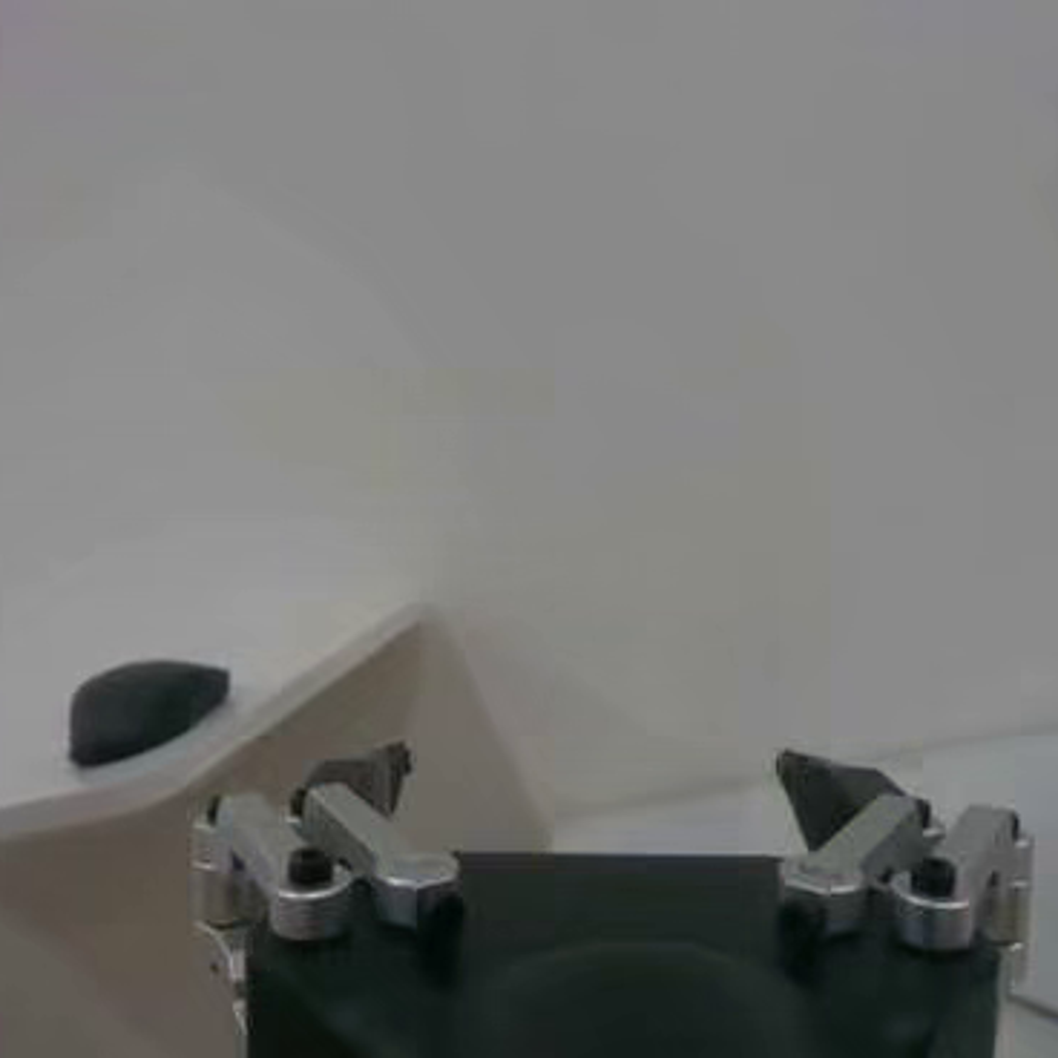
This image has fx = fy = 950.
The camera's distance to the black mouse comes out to 47.6 centimeters.
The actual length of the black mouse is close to 8.7 centimeters.
